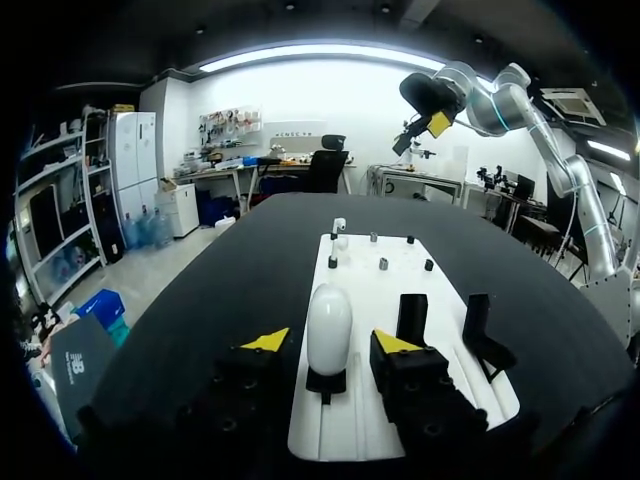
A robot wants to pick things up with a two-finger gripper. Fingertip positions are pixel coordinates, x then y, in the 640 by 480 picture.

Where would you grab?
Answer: [[289, 346], [367, 350]]

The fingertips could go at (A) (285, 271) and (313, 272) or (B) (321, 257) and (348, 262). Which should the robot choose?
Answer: B

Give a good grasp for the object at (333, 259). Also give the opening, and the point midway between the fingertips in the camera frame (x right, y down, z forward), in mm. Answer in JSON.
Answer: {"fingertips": [[319, 259], [345, 259]], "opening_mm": 31, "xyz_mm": [-3, 9, 254]}

